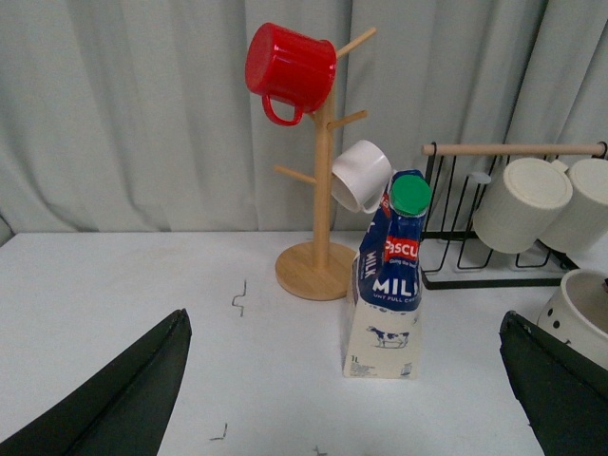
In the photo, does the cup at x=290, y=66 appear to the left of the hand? yes
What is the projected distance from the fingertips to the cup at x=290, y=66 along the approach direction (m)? Around 0.307 metres to go.
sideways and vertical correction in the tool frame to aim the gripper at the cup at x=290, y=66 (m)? Go 0.021 metres left and 0.028 metres up.
